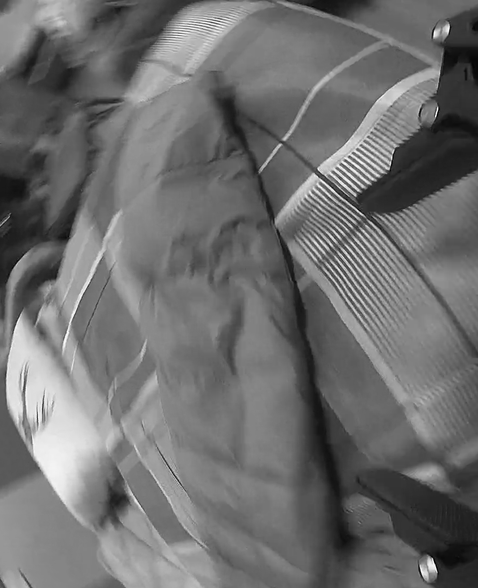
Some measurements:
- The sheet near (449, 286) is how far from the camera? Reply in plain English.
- Relative to the camera, the sheet near (449, 286) sits at a depth of 127mm.
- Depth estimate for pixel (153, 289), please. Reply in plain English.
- Pixel (153, 289) appears at a camera distance of 220mm.
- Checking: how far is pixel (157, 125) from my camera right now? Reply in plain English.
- Relative to the camera, pixel (157, 125) sits at a depth of 201mm.
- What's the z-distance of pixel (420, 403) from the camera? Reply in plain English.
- Measured from the camera, pixel (420, 403) is 137mm away.
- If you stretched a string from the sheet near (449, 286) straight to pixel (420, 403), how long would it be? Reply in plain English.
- The sheet near (449, 286) and pixel (420, 403) sit about 58mm from each other.
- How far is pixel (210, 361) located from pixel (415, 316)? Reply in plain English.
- Taking depth into account, pixel (210, 361) and pixel (415, 316) are 116mm apart.
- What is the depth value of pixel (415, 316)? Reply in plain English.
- Pixel (415, 316) sits 138mm from the camera.
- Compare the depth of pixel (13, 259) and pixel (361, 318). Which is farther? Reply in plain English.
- Between pixel (13, 259) and pixel (361, 318), the object deeper in the scene is pixel (13, 259).
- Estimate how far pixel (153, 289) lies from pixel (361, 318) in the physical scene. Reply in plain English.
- The estimated distance from pixel (153, 289) to pixel (361, 318) is 135mm.
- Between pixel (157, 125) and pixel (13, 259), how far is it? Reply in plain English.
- The actual distance between pixel (13, 259) and pixel (157, 125) is close to 1490mm.
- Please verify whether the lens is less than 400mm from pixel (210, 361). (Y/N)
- Y.
